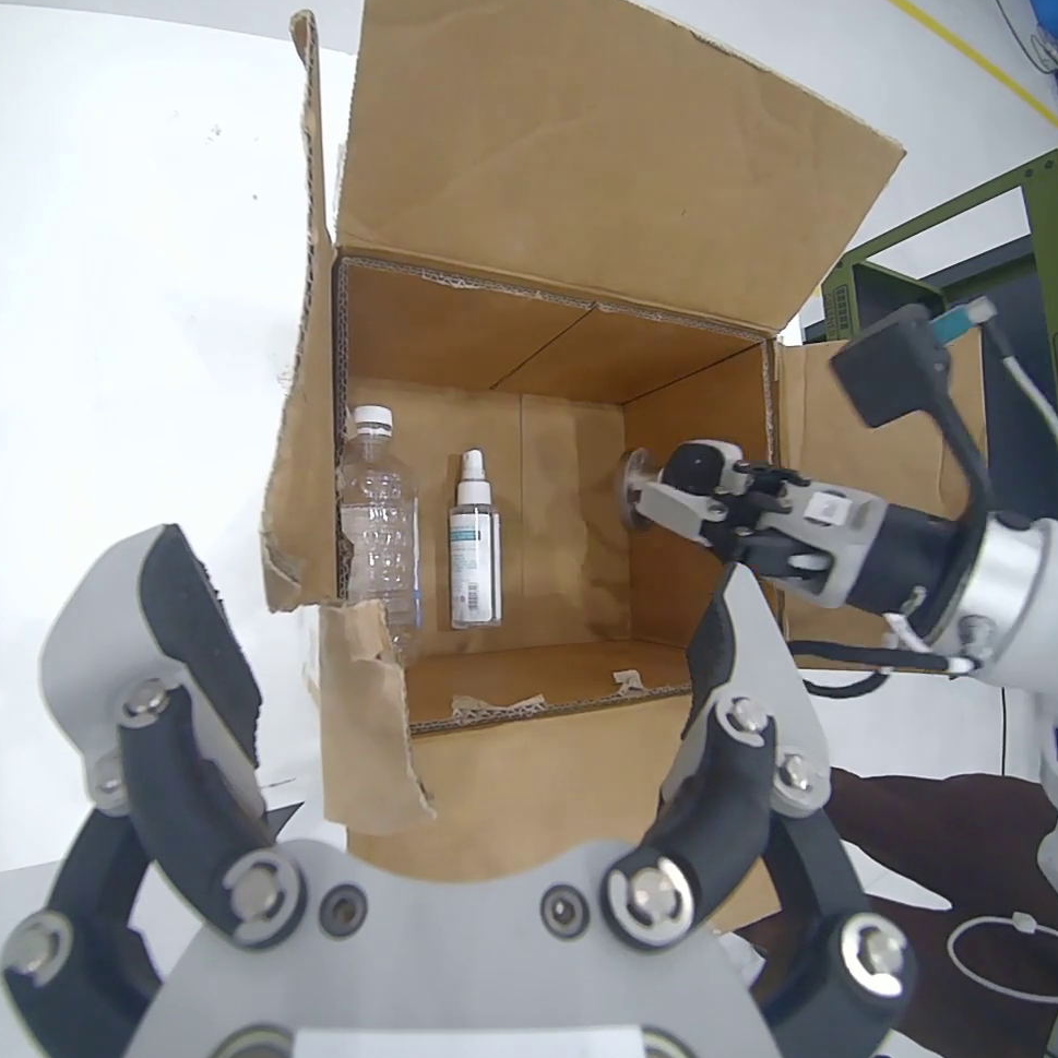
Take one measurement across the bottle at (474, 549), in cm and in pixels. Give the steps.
Real span ≈ 13.8 cm
Endpoints: (471, 450), (477, 626)
Span in pixels = sqrt((477 - 471)^2 + (626 - 450)^2) = 176 px
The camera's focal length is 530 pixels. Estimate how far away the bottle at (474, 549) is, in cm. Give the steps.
Depth = focal length * real span / span in pixels = 530 * 13.8 / 176 = 41.6 cm
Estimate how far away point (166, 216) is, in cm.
36.0
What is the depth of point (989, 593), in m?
0.208
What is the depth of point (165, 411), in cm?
35.7
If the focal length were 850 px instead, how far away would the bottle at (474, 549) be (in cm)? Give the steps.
Depth = focal length * real span / span in pixels = 850 * 13.8 / 176 = 66.6 cm
